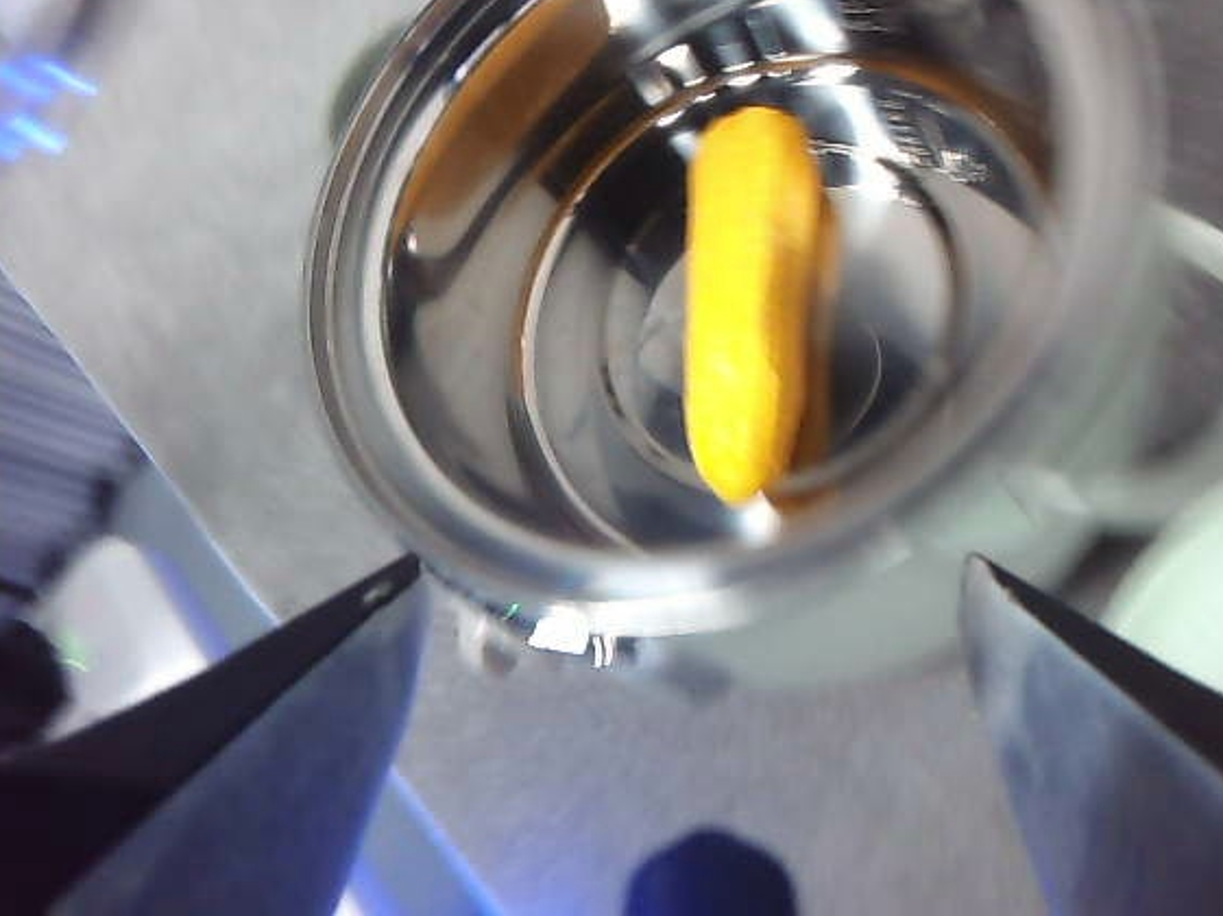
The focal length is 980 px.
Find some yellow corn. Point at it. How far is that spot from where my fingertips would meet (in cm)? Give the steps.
Where the fingertips would meet: at (694, 579), depth ≈ 13.4 cm
Yellow corn: at (748, 328), depth ≈ 29.2 cm
Ahead = object depth - fingertip depth = 29.2 - 13.4 = 15.8 cm
Right of the fingertips ≈ 1.6 cm
Down from the fingertips ≈ -4.4 cm
Total distance = √(ahead² + right² + down²) = √(15.8² + 1.6² + (-4.4)²) = 16.5 cm
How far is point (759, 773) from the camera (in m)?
0.33
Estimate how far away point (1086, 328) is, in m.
0.21
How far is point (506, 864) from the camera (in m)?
0.35
